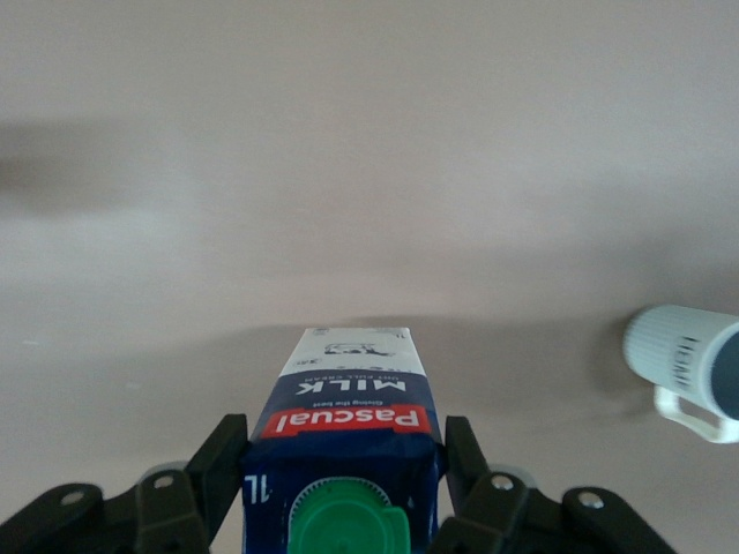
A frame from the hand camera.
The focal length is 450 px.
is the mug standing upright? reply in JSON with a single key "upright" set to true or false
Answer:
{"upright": false}
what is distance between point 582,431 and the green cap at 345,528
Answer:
381 millimeters.
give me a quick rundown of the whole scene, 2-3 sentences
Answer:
Two black gripper fingers are on either side of a blue and white Pascual milk carton with a green cap at the bottom of the view. A white ribbed mug with dark lettering is lying on its side at the right edge. The rest is a plain pale surface with some soft shadows.
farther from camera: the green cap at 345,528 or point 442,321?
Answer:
Point 442,321.
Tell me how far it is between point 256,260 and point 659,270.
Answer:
378 millimeters.
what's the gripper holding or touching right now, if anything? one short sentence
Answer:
It's gripping a blue and white Pascual milk carton between its two black fingers.
